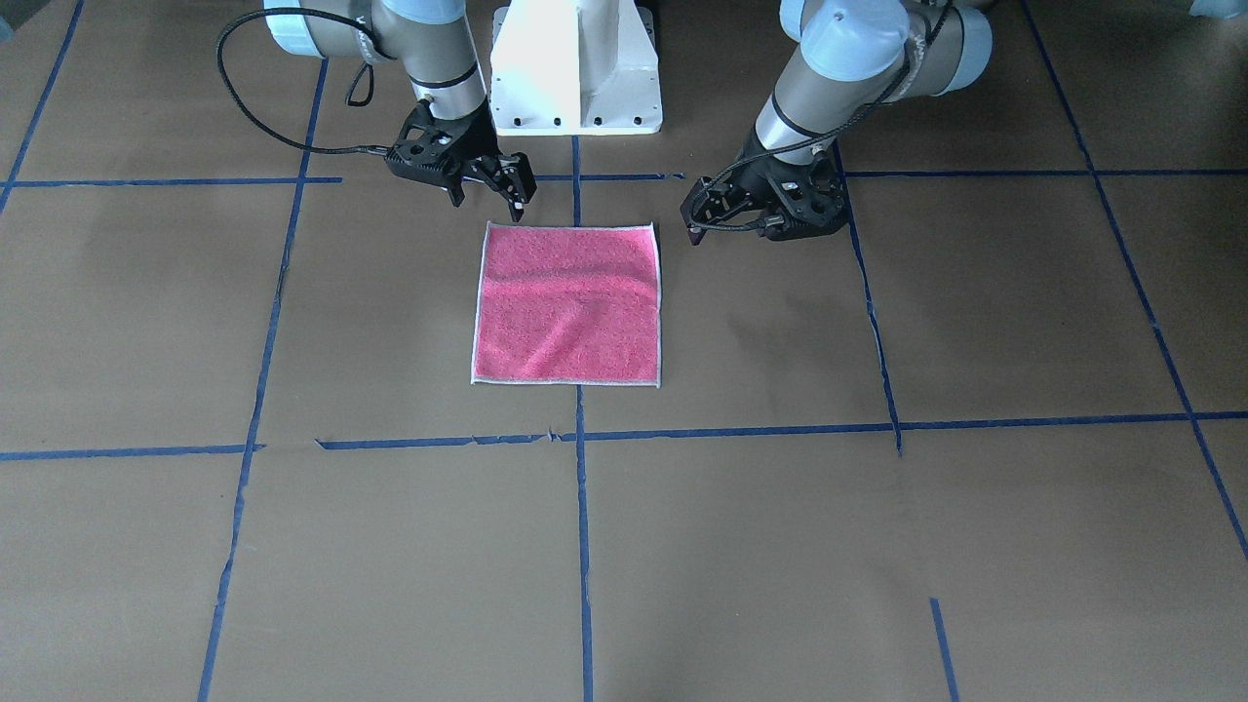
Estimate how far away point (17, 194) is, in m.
0.938
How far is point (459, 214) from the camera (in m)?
0.961
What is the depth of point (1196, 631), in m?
0.777
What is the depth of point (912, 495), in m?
0.821
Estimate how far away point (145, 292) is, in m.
0.891
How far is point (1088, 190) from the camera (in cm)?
103.2
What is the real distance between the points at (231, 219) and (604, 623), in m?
0.745
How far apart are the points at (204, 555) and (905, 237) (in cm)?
99.3
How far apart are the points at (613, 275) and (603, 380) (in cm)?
15.4
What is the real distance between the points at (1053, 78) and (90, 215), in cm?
149.7
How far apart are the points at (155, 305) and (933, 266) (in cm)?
106.1
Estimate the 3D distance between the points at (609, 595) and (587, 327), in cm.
33.6
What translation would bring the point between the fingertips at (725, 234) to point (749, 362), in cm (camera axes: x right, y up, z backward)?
4.0, -15.7, -6.4
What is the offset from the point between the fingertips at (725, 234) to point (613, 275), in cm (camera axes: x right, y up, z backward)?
-13.9, -3.8, -9.9
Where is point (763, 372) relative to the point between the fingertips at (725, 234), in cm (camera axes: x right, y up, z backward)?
5.9, -17.1, -6.2
